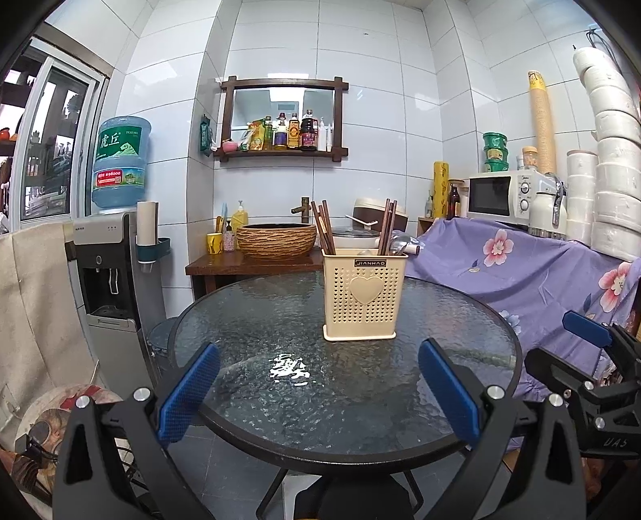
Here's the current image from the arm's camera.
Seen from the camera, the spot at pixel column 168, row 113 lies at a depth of 85 centimetres.
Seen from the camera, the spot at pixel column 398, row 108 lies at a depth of 137 centimetres.
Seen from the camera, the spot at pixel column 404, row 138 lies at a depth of 142 centimetres.
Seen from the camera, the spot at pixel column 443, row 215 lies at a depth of 134 centimetres.
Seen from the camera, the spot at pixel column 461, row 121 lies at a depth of 121 centimetres.
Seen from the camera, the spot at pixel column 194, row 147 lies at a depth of 98 centimetres.
